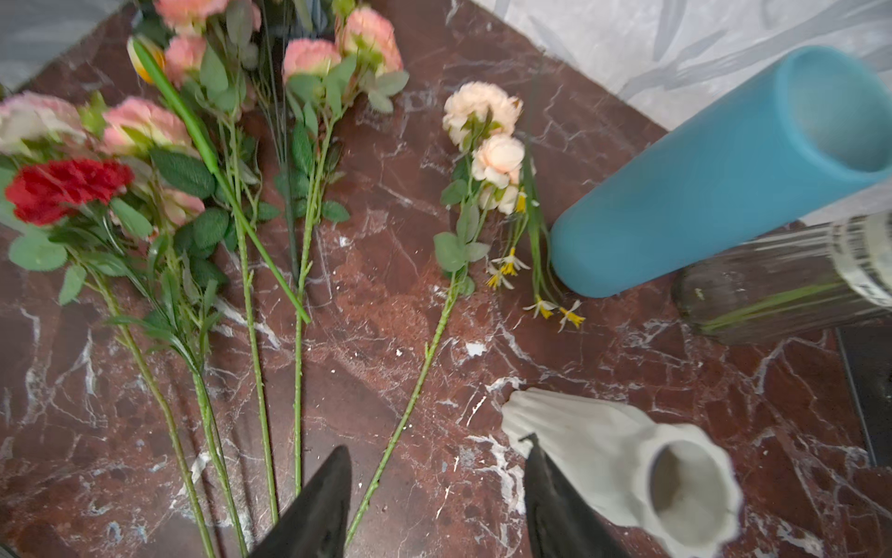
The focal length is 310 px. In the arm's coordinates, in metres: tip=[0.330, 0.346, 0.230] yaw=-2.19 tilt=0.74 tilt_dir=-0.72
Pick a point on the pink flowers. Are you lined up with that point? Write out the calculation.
Pink flowers: pixel (482, 130)
Going straight down, the gripper lands at: (417, 403)
Error right in the picture: about 0.059 m
Error up in the picture: about 0.250 m
Picture right, in the arm's axes = (cos(yaw), sin(yaw)) = (cos(-2.19), sin(-2.19)) = (-0.580, -0.814)
Picture up, in the arm's axes = (-sin(yaw), cos(yaw)) = (0.814, -0.580)
Move = error right * picture right + error up * picture up = 0.059 * (-0.580, -0.814) + 0.250 * (0.814, -0.580) = (0.169, -0.193) m
Goal = tip + move = (0.330, 0.346) + (0.169, -0.193) = (0.499, 0.153) m
Length of the move = sqrt(0.169^2 + (-0.193)^2) = 0.257 m
Lined up (within 0.02 m)? 0.257 >= 0.02, so no
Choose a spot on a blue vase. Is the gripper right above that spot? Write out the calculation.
Blue vase: pixel (699, 193)
Going straight down, the gripper lands at: (417, 403)
Error right in the picture: about 0.163 m
Error up in the picture: about 0.123 m
Picture right, in the arm's axes = (cos(yaw), sin(yaw)) = (cos(-2.19), sin(-2.19)) = (-0.580, -0.814)
Picture up, in the arm's axes = (-sin(yaw), cos(yaw)) = (0.814, -0.580)
Move = error right * picture right + error up * picture up = 0.163 * (-0.580, -0.814) + 0.123 * (0.814, -0.580) = (0.006, -0.204) m
Goal = tip + move = (0.330, 0.346) + (0.006, -0.204) = (0.336, 0.142) m
Length of the move = sqrt(0.006^2 + (-0.204)^2) = 0.204 m
Lined up (within 0.02 m)? 0.204 >= 0.02, so no
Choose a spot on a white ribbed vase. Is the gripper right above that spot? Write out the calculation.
White ribbed vase: pixel (627, 464)
Going straight down, the gripper lands at: (417, 403)
Error right in the picture: about 0.094 m
Error up in the picture: about -0.013 m
Picture right, in the arm's axes = (cos(yaw), sin(yaw)) = (cos(-2.19), sin(-2.19)) = (-0.580, -0.814)
Picture up, in the arm's axes = (-sin(yaw), cos(yaw)) = (0.814, -0.580)
Move = error right * picture right + error up * picture up = 0.094 * (-0.580, -0.814) + (-0.013) * (0.814, -0.580) = (-0.065, -0.069) m
Goal = tip + move = (0.330, 0.346) + (-0.065, -0.069) = (0.265, 0.277) m
Length of the move = sqrt((-0.065)^2 + (-0.069)^2) = 0.095 m
Lined up (within 0.02 m)? 0.095 >= 0.02, so no
